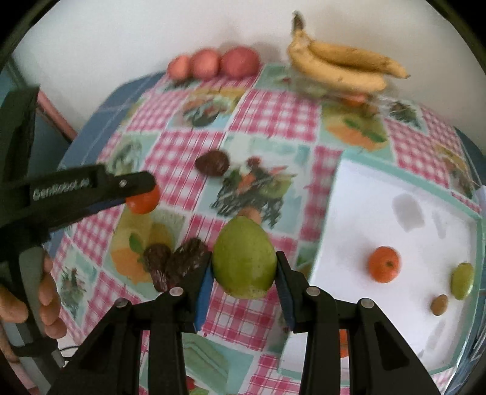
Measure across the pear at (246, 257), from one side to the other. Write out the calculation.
Physical span ≈ 3.8 cm
Edge pixels: (211, 257), (276, 257)
Span in the image = 276 - 211 = 65 px
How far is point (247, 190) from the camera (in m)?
0.216
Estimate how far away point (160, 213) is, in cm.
22.6
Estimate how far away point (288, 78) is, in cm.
29.6
